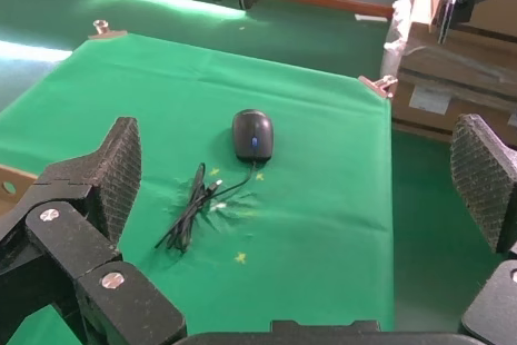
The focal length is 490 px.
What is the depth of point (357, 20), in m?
3.011
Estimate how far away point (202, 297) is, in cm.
50.2
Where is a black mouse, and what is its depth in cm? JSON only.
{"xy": [251, 132], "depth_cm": 68.8}
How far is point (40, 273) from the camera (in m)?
0.100
